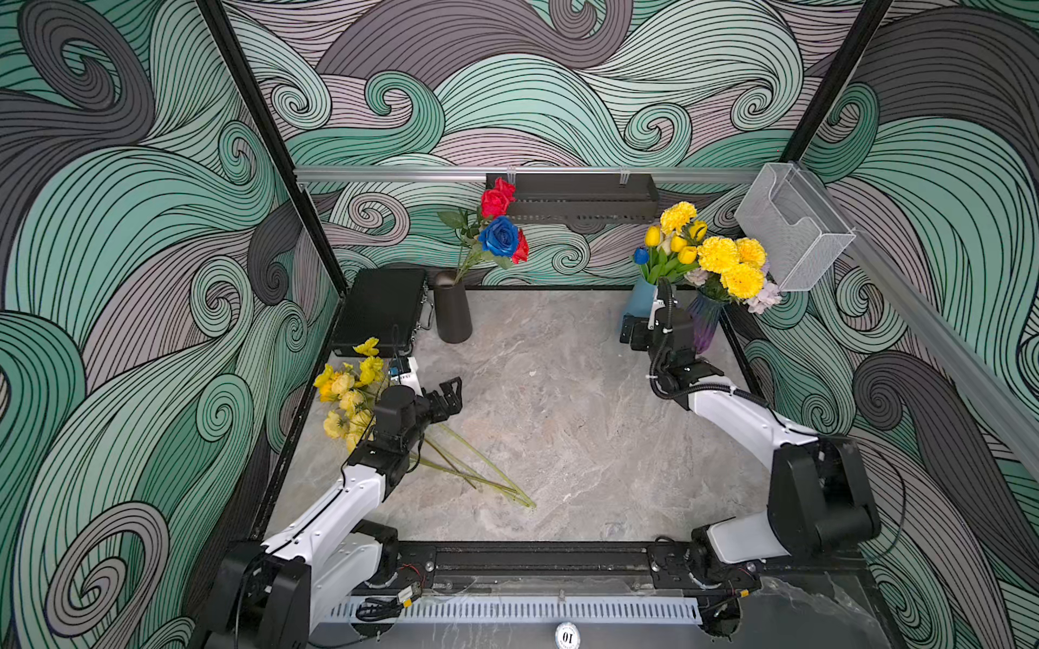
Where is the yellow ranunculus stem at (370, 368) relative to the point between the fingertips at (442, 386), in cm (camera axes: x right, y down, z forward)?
-19.7, -2.9, 10.4
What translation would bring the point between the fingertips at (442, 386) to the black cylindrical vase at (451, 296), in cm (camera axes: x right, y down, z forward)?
-0.1, -20.8, 12.4
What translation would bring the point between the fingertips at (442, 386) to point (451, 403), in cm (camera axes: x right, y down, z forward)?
3.3, 1.6, -9.2
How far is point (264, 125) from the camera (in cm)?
86.4
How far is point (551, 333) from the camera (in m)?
1.127
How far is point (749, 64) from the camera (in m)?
0.793
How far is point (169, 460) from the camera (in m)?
0.651
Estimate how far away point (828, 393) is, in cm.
85.0
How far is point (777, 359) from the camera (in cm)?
101.0
